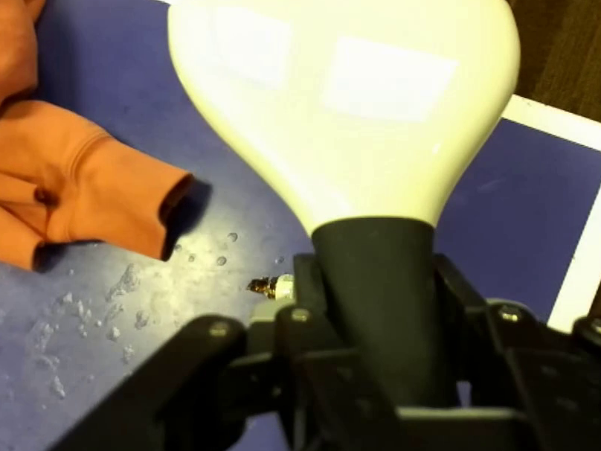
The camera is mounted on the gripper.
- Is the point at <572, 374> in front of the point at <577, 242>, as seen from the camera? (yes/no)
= Yes.
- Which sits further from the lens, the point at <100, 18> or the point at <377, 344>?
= point at <100, 18>
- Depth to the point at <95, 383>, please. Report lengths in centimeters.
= 39.0
